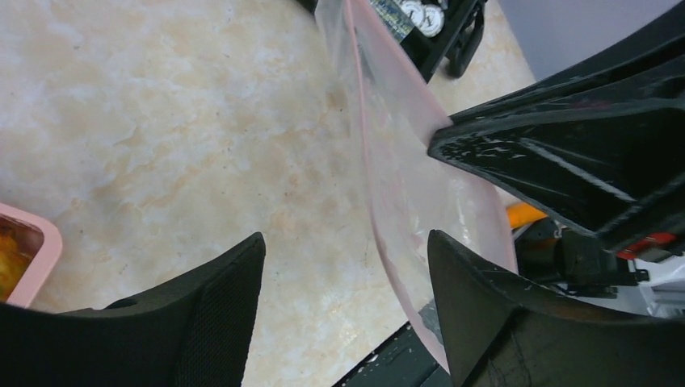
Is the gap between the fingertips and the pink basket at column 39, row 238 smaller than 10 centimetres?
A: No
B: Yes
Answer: A
